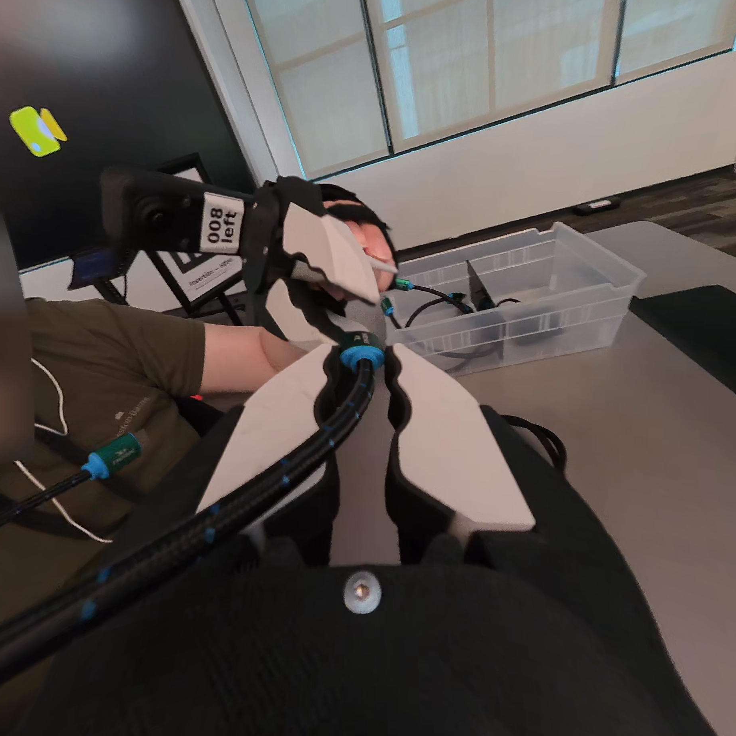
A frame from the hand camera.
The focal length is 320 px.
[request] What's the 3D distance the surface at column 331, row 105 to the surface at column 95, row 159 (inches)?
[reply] Best guess: 68.3 in.
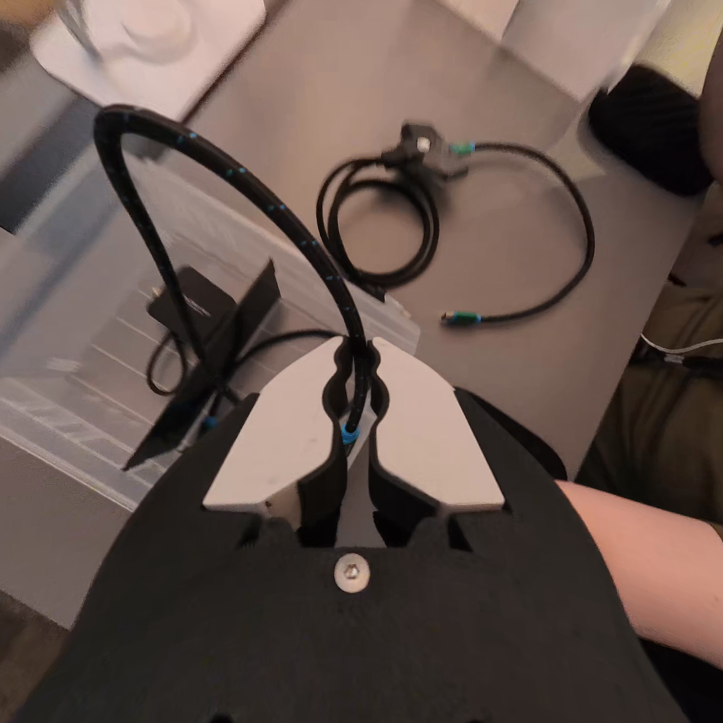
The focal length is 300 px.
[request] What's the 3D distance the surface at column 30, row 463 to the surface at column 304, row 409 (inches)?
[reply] Best guess: 14.5 in.
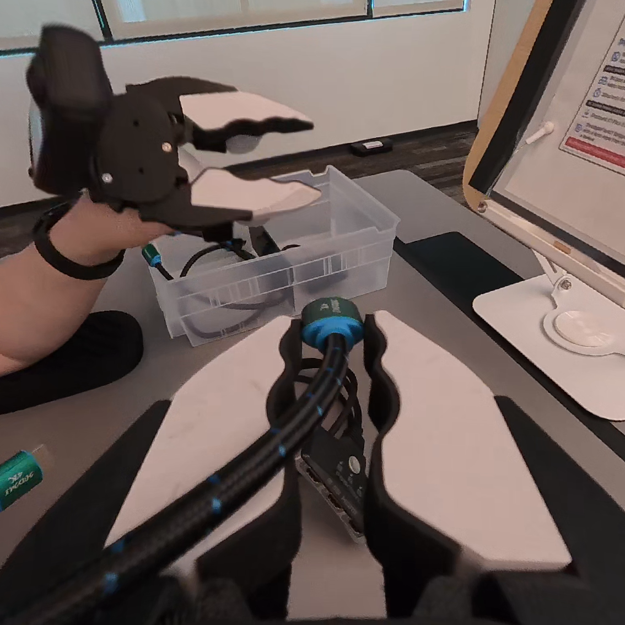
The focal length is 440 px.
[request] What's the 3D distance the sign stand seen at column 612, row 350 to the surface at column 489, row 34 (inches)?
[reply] Best guess: 137.9 in.
